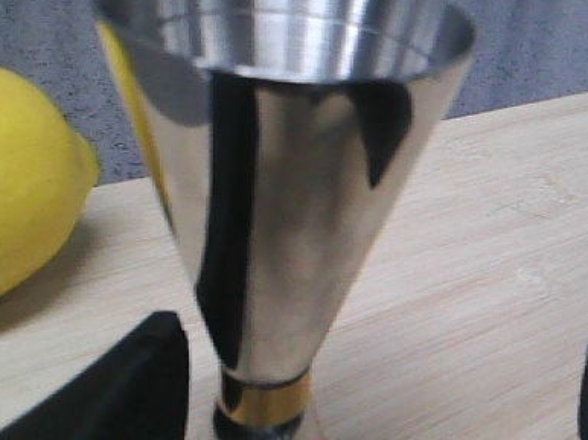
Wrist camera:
Turning the picture a quarter turn clockwise, is the lemon then below or above the jigger? Format: JSON
=> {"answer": "above"}
If a hand at the photo's centre reaches for the lemon, does it go left or right? Format: JSON
=> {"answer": "left"}
With view-space z negative in front of the camera, would the jigger or the lemon have a z of smaller magnitude? Answer the jigger or the lemon. Format: JSON
=> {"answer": "the jigger"}
Subtracting the camera distance of the jigger from that of the lemon, is the result positive or negative? Format: JSON
=> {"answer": "positive"}
